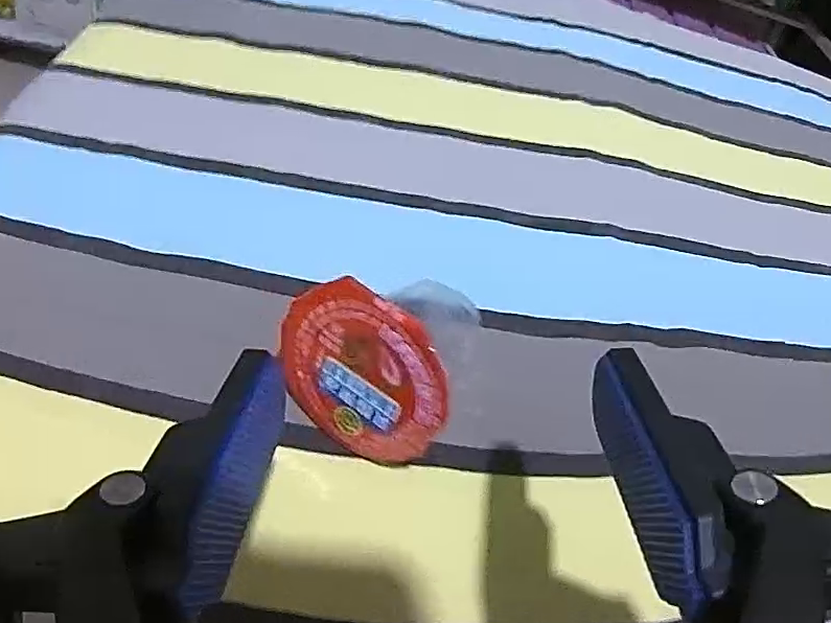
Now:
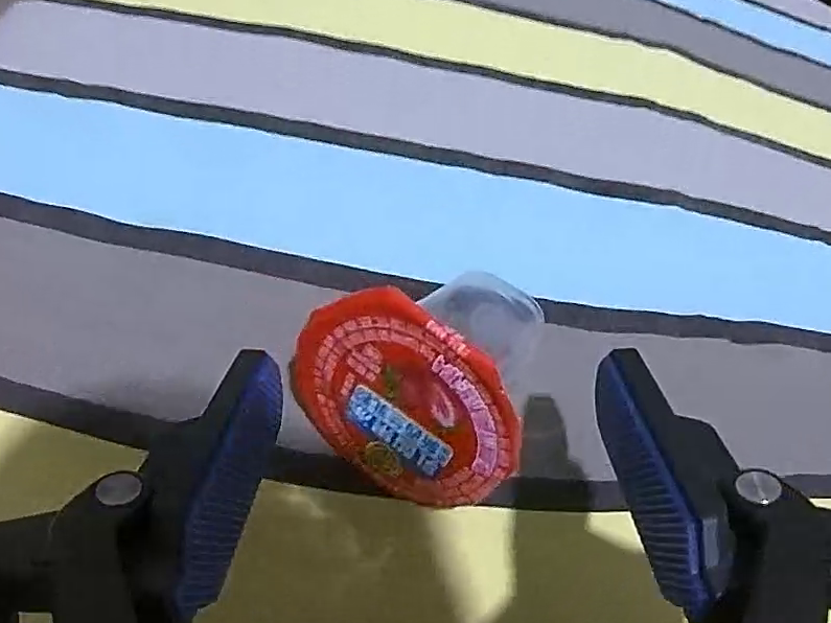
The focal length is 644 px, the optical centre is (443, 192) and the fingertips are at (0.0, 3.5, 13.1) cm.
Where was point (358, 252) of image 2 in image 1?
[333, 272]
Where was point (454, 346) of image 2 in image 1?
[395, 316]
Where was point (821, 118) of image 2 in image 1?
[761, 159]
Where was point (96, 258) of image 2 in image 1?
[122, 276]
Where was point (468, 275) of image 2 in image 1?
[420, 284]
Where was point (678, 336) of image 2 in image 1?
[607, 338]
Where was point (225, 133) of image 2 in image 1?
[225, 182]
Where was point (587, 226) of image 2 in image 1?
[530, 250]
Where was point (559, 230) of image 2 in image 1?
[506, 253]
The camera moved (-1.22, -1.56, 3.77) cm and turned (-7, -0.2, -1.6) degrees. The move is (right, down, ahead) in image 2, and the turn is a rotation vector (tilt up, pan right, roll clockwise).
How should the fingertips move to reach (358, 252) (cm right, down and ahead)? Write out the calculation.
Same point in image 1: (333, 272)
Lens distortion: small
Without the rotation = (333, 272) rotated by (7, 0.2, 1.6) degrees = (335, 190)
Disparity in y = 190 − 252 = -62 px
Pixels from centre = 190 − 192 = -2 px
Depth = (focal length × move down − pixels from centre × move ahead) ÷ disparity = (644 × (-1.56) − (-2) × 3.77) ÷ (-62) = (-1004.64 − (-7.54)) ÷ (-62) = -997.1 ÷ (-62) = 16.1 cm
Right of the camera = (x − centre x) × depth ÷ focal length = (358 − 443) × 16.1 ÷ 644 = -2.1 cm
Down from the camera = (y − centre y) × depth ÷ focal length = (252 − 192) × 16.1 ÷ 644 = 1.5 cm
From the fingertips = (right, down, depth) − fingertips = (-2.1, 1.5, 16.1) − (0.0, 3.5, 13.1) = (-2.1, -2.0, 3.0) cm
Is that point where the fingertips would close? no
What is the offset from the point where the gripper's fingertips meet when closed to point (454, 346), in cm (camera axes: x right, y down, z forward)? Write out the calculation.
Same point in image 1: (395, 316)
Lens distortion: small
Without the rotation = (395, 316) rotated by (7, 0.2, 1.6) degrees = (396, 235)
Disparity in y = 235 − 346 = -111 px
Pixels from centre = 235 − 192 = 43 px
Depth = (focal length × move down − pixels from centre × move ahead) ÷ disparity = (644 × (-1.56) − 43 × 3.77) ÷ (-111) = (-1004.64 − 162.11) ÷ (-111) = -1166.75 ÷ (-111) = 10.5 cm
Right of the camera = (x − centre x) × depth ÷ focal length = (454 − 443) × 10.5 ÷ 644 = 0.2 cm
Down from the camera = (y − centre y) × depth ÷ focal length = (346 − 192) × 10.5 ÷ 644 = 2.5 cm
From the fingertips = (right, down, depth) − fingertips = (0.2, 2.5, 10.5) − (0.0, 3.5, 13.1) = (0.2, -1.0, -2.6) cm
Is that point where the fingertips would close? maybe
